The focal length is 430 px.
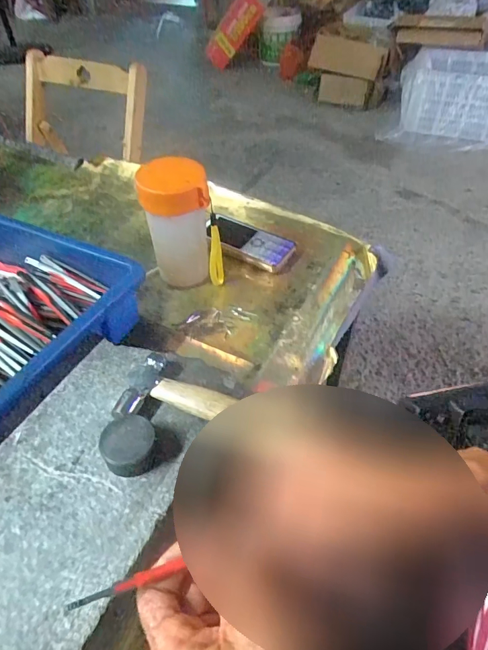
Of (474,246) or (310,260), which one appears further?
(474,246)

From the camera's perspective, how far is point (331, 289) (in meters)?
0.512

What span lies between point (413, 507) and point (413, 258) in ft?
4.119

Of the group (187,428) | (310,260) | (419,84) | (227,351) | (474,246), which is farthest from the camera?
(419,84)

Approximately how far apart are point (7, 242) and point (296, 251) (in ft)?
1.118

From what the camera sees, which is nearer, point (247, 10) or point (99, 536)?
point (99, 536)

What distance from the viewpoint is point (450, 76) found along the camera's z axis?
5.777 ft

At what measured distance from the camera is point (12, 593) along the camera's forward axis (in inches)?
9.81

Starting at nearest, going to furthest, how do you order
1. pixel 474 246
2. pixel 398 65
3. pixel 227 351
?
pixel 227 351, pixel 474 246, pixel 398 65

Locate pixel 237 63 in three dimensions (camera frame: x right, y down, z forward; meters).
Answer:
(-0.037, -1.533, 2.543)

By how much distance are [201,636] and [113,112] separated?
1.812 meters

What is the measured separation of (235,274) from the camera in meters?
0.525

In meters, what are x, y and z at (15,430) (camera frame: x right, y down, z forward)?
(-0.169, 0.078, 0.321)

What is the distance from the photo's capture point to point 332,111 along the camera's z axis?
207.2 centimetres

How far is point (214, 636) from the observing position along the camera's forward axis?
0.679 feet

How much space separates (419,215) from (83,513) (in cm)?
151.7

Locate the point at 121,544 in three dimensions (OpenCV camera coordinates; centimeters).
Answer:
(-7.6, 13.6, 26.8)

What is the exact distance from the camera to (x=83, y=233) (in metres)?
0.573

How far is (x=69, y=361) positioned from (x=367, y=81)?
2160 millimetres

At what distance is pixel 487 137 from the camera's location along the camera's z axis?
1.841 metres

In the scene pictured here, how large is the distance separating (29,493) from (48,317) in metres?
0.178

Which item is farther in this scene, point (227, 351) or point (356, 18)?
point (356, 18)

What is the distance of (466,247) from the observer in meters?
1.405
